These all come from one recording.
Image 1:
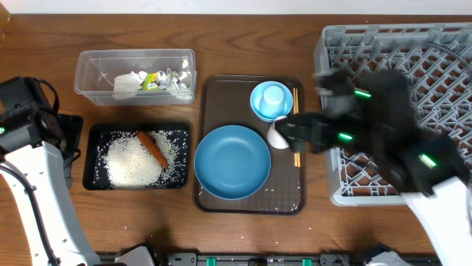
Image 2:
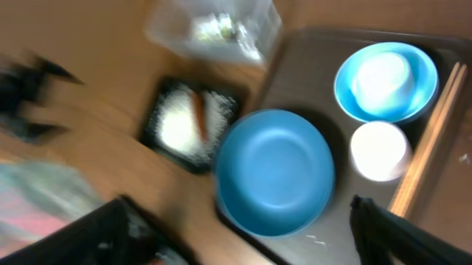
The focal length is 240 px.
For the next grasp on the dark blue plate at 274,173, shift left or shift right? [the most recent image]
That's right.
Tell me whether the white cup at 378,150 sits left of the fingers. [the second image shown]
Nope.
